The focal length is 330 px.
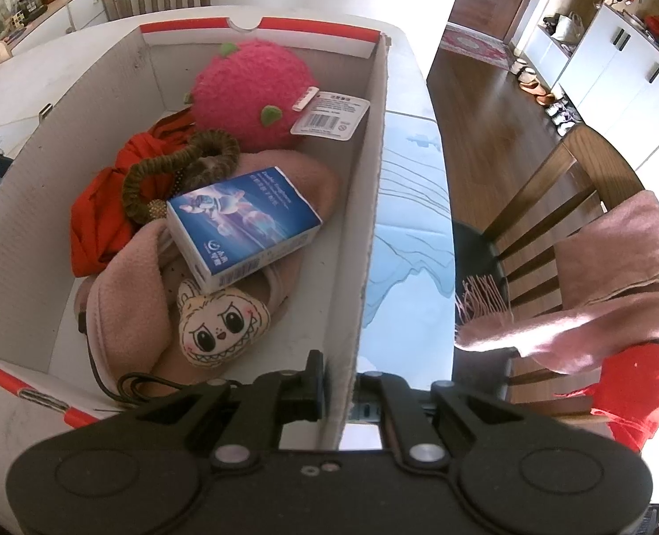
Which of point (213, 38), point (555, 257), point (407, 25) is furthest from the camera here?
point (407, 25)

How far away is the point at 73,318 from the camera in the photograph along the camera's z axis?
18.9 cm

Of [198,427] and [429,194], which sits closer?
[198,427]

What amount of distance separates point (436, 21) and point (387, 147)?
3.583 ft

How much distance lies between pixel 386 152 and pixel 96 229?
24.6 centimetres

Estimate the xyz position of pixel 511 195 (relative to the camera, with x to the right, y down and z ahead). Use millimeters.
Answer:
(806, -329, 1289)

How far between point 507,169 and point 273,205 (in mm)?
1531

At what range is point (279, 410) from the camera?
0.08 meters

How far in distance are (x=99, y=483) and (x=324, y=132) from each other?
210mm

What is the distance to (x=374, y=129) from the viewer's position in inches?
6.11

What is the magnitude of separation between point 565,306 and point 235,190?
0.50m

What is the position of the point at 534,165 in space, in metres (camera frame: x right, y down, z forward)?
(1.061, -0.543, 1.428)

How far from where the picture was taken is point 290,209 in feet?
0.62

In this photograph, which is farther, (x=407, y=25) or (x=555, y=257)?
(x=407, y=25)

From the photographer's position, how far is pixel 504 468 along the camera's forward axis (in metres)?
0.05

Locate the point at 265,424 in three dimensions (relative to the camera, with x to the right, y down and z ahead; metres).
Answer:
(-0.014, 0.034, 0.066)

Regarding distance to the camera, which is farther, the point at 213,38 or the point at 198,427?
the point at 213,38

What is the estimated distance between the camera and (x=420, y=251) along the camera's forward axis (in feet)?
0.81

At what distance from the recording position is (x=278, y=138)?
0.21 meters

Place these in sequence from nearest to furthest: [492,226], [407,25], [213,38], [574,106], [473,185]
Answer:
[213,38] → [492,226] → [407,25] → [473,185] → [574,106]

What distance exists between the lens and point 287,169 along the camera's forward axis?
211mm

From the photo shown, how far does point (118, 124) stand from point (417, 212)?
26.7 cm

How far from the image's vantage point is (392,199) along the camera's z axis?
0.27 m
